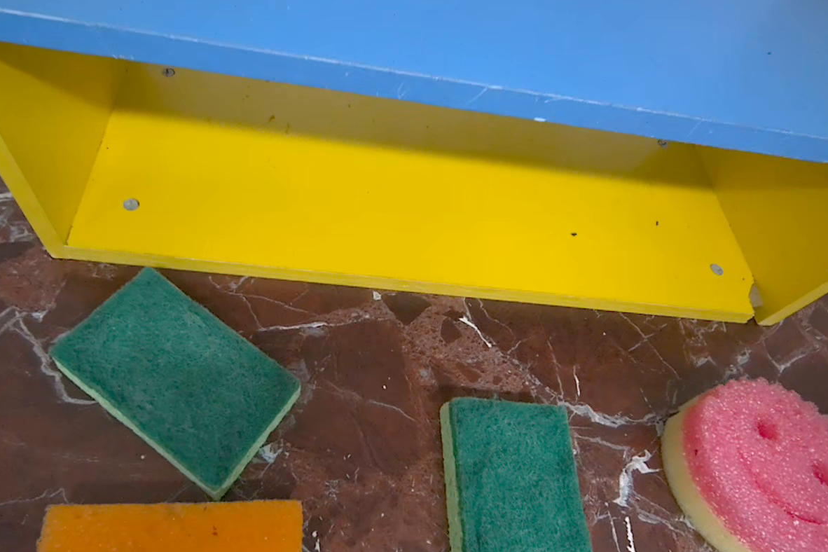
Someone named the side of the green sponge at <178, 377> that the round pink smiley sponge at <776, 487> is on and got it right. Which side did they name, right or left?
(A) left
(B) right
Answer: B
Is more or less of the blue board at <669, 29> found on the photo's right half than on its left half?
(A) more
(B) less
Answer: A
Approaching the green sponge at <178, 377> to sweep it over to the round pink smiley sponge at <776, 487>: come at it from the right or left, in camera terms?
(A) right
(B) left
Answer: B
Suppose the wrist-camera picture is spun 180 degrees. Of the round pink smiley sponge at <776, 487> or the green sponge at <178, 377>, which ends up closer to the image's top?
(A) the green sponge
(B) the round pink smiley sponge
Answer: B
